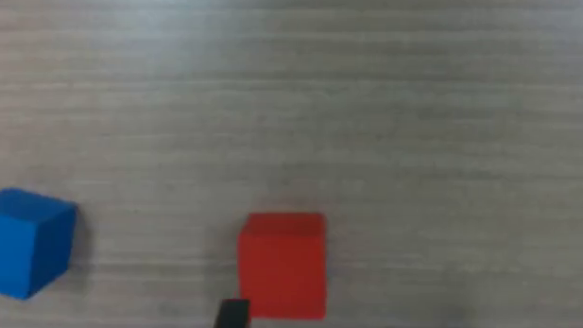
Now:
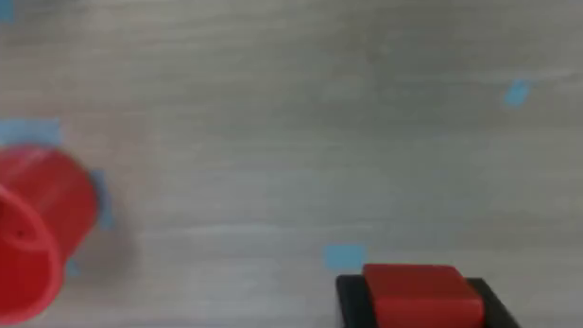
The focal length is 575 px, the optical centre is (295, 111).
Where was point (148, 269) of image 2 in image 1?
out of view
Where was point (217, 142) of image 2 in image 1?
out of view
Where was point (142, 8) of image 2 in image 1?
out of view
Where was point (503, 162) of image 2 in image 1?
out of view
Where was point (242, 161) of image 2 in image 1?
out of view
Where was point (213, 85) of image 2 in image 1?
out of view
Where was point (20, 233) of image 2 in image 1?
out of view
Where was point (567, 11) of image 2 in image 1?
out of view
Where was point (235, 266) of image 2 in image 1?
out of view
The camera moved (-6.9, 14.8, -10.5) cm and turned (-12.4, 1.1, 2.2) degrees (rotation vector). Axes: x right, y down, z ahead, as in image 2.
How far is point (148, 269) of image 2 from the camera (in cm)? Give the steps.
Match in image 1: out of view, so can't triangulate
Depth ≈ 40.3 cm
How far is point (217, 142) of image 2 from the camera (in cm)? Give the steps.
Match in image 1: out of view, so can't triangulate
Depth ≈ 36.8 cm
